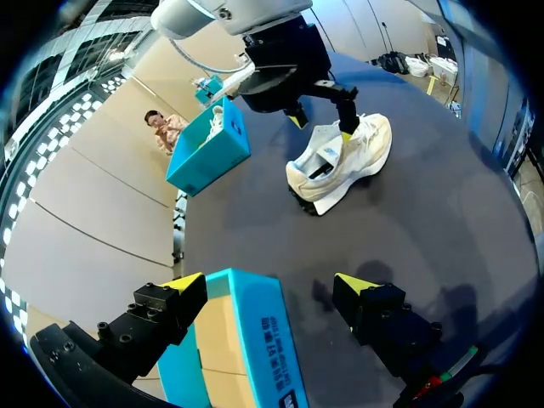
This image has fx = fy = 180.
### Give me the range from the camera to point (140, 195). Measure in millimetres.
roughly 1712 millimetres

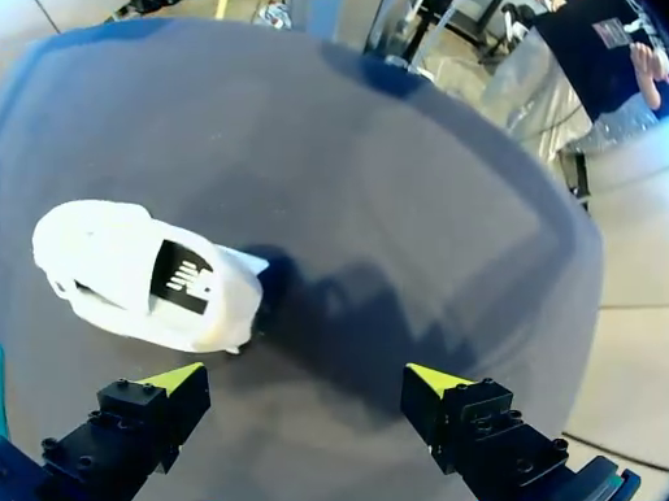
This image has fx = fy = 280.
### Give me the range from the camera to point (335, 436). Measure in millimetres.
roughly 247 millimetres

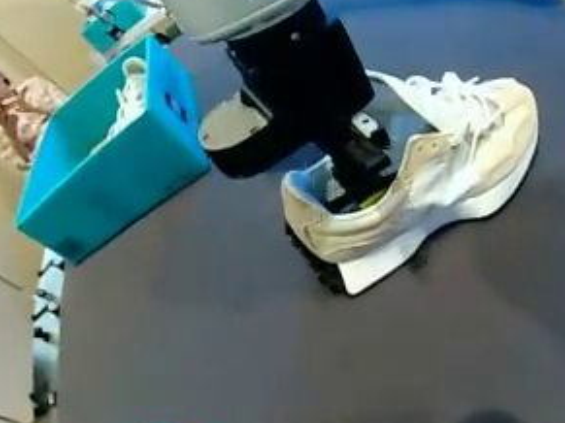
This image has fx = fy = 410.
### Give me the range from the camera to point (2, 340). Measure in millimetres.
roughly 1627 millimetres

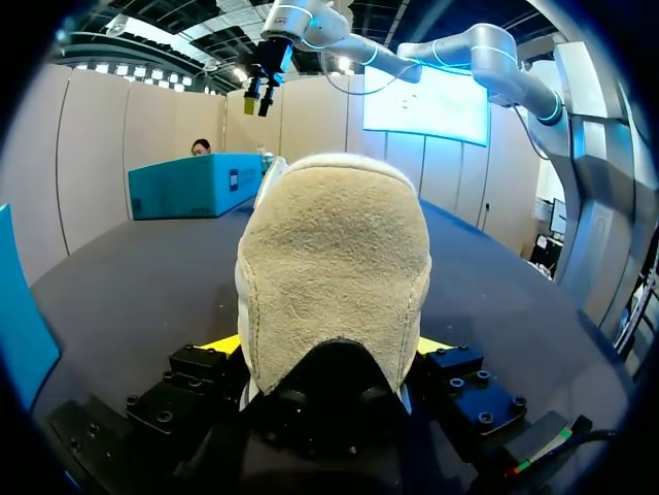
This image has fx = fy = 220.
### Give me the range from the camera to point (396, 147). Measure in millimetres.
roughly 1961 millimetres

